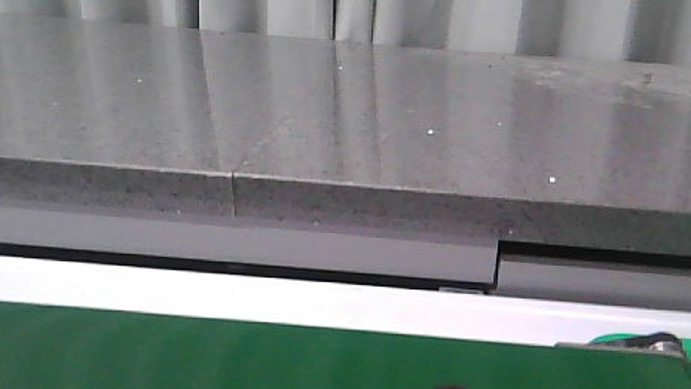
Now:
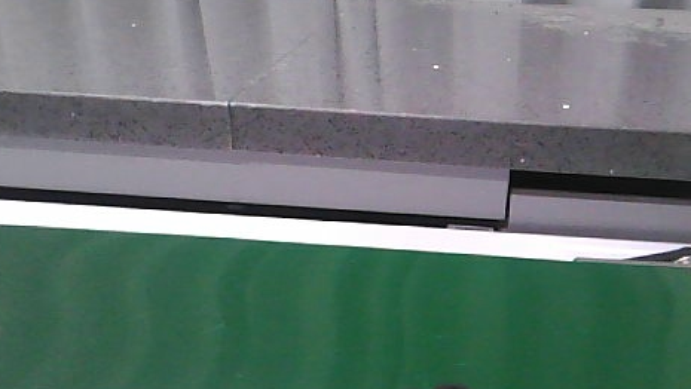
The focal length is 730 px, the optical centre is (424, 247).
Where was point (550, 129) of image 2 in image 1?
[537, 204]
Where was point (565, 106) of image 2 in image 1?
[552, 178]
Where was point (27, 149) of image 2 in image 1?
[37, 209]
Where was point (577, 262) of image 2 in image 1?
[558, 347]
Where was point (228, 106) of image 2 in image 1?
[231, 177]
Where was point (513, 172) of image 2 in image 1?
[502, 242]
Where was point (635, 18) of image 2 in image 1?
[623, 74]
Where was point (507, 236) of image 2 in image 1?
[496, 308]
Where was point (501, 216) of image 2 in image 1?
[490, 280]
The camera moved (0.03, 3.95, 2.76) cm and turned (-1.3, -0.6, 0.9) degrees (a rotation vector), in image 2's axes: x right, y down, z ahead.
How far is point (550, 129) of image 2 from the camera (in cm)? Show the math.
Same point in image 1: (537, 204)
Lens distortion: small
With the camera's turn undone = (537, 204) rotated by (1.3, 0.6, -0.9) degrees = (544, 185)
Disparity in y = 185 - 129 = 56 px
Pixels from centre = 185 - 247 = -62 px
Depth = (focal length * move down - pixels from centre * move ahead) / disparity = (730 * 3.95 - (-62) * 2.76) / 56 = (2883.5 - (-171.12)) / 56 = 3054.62 / 56 = 54.5 cm
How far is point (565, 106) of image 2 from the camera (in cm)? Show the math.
Same point in image 1: (552, 178)
Lens distortion: small
With the camera's turn undone = (552, 178) rotated by (1.3, 0.6, -0.9) degrees = (559, 159)
Disparity in y = 159 - 106 = 53 px
Pixels from centre = 159 - 247 = -88 px
Depth = (focal length * move down - pixels from centre * move ahead) / disparity = (730 * 3.95 - (-88) * 2.76) / 53 = (2883.5 - (-242.88)) / 53 = 3126.38 / 53 = 59.0 cm
